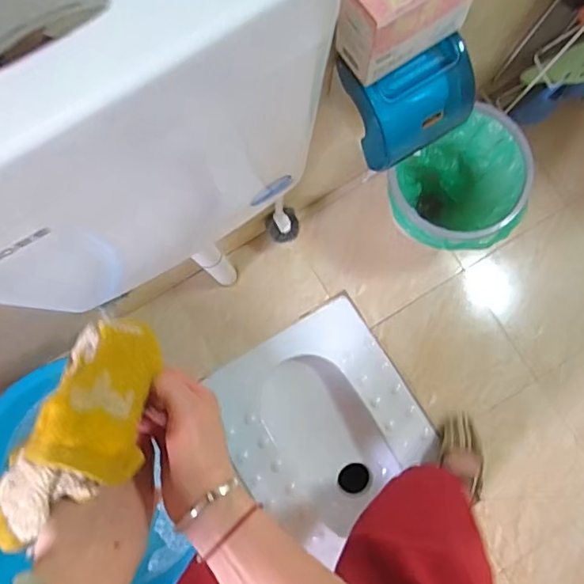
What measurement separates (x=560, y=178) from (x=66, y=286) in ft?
3.701

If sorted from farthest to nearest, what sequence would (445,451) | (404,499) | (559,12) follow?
1. (445,451)
2. (559,12)
3. (404,499)

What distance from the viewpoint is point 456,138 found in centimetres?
104.0

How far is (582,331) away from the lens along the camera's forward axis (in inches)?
46.67

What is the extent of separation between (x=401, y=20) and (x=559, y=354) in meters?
0.917

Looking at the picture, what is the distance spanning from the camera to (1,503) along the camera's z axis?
348 millimetres

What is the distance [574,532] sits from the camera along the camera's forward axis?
3.740 ft

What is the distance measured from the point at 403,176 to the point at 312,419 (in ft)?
1.927

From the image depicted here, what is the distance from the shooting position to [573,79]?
94.3 centimetres

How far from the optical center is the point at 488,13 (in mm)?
931

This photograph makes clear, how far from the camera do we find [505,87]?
113.3 centimetres

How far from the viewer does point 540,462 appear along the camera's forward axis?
45.31 inches

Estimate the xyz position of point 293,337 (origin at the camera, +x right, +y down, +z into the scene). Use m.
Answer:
(0.005, 0.104, 1.193)

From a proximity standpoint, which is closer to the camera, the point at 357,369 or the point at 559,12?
the point at 559,12

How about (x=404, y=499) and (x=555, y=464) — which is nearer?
(x=404, y=499)

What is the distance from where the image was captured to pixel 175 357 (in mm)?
1179

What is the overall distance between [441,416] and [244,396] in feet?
1.456

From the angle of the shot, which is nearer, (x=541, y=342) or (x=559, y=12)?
(x=559, y=12)

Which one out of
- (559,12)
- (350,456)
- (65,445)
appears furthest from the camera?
(350,456)

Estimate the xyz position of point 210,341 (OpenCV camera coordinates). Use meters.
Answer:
(-0.185, 0.113, 1.185)

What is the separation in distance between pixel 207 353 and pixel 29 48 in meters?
0.965

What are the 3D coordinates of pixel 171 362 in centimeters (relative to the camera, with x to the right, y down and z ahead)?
(-27.3, 15.9, 117.7)

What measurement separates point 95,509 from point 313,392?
877mm
